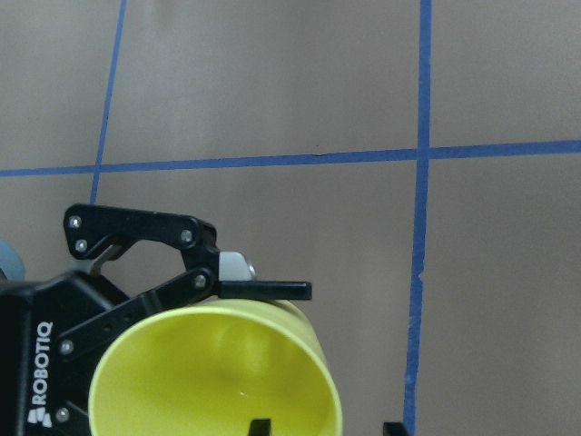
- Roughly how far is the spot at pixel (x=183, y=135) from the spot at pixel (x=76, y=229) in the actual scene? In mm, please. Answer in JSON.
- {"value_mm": 321}
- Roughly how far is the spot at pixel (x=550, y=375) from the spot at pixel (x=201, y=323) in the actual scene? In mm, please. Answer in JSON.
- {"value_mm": 260}
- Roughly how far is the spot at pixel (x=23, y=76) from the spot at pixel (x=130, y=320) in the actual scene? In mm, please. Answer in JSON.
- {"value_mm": 646}
